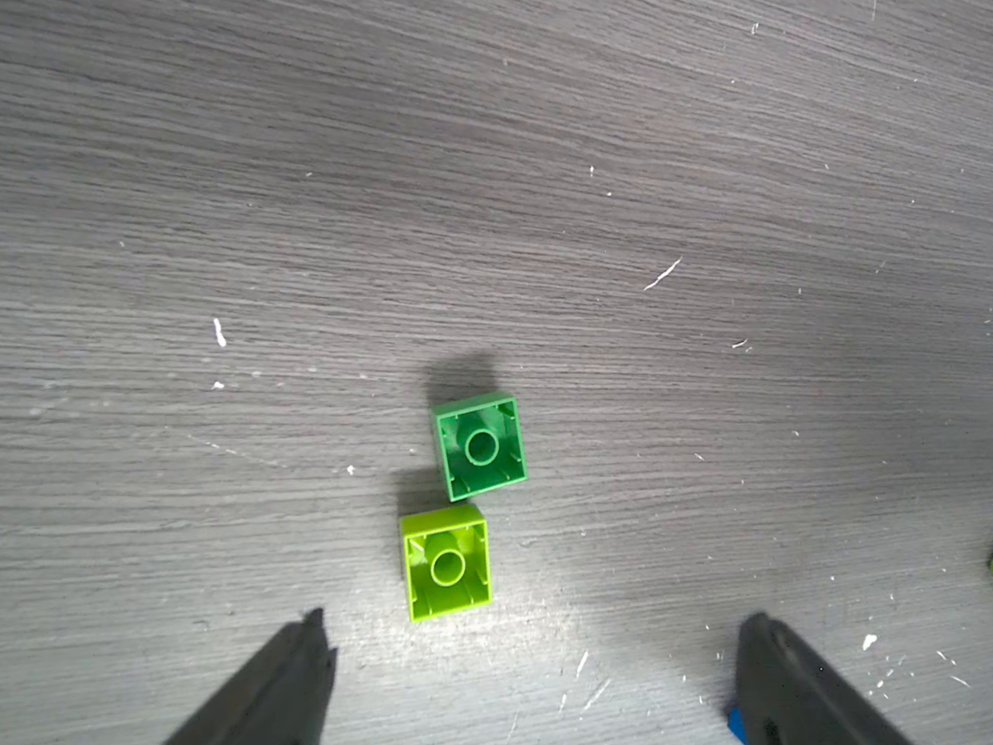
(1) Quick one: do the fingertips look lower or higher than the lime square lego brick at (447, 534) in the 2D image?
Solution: lower
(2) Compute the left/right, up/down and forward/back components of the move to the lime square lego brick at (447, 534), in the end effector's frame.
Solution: left: 1.2 in; down: 2.8 in; forward: 3.9 in
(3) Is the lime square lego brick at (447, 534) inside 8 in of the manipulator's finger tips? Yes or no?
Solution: yes
